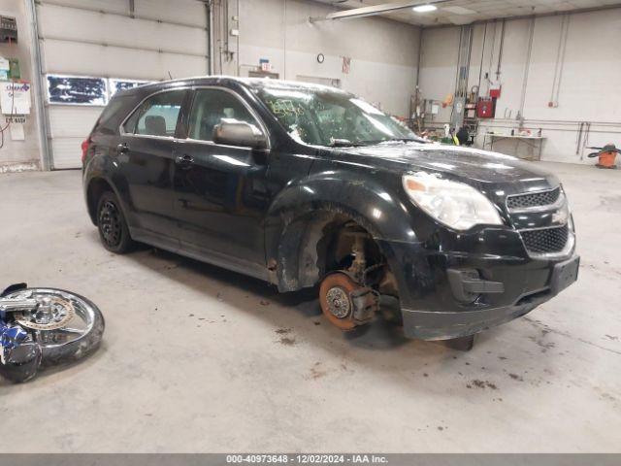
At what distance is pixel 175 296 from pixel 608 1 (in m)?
13.0

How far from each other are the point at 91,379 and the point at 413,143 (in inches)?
91.1

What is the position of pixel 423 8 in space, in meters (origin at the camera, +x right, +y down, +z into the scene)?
(2.67, -5.30, 10.93)

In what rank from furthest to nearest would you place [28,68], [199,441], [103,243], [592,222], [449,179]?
[28,68] > [592,222] > [103,243] > [449,179] > [199,441]

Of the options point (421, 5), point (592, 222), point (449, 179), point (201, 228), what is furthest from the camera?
point (421, 5)

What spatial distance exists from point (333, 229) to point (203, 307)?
3.41 ft

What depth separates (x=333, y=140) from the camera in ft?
8.97

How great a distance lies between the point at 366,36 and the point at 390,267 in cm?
1340

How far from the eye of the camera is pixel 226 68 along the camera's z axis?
36.2 ft

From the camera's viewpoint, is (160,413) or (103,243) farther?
(103,243)

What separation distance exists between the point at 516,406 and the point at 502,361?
0.40m

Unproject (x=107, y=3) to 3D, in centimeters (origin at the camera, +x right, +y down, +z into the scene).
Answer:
(-402, -454, 916)

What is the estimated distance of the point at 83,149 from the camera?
412 cm

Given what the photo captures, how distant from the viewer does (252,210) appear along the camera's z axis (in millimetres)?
2721

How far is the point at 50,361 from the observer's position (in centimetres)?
221

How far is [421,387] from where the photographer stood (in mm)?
2186

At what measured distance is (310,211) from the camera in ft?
7.99

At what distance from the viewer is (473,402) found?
2.07m

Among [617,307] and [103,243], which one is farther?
[103,243]

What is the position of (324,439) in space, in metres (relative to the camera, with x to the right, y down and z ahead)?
(0.05, 0.80, 1.80)

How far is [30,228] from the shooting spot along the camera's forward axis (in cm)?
479

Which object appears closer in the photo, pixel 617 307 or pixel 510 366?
pixel 510 366

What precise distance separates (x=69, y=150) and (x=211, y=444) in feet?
29.9
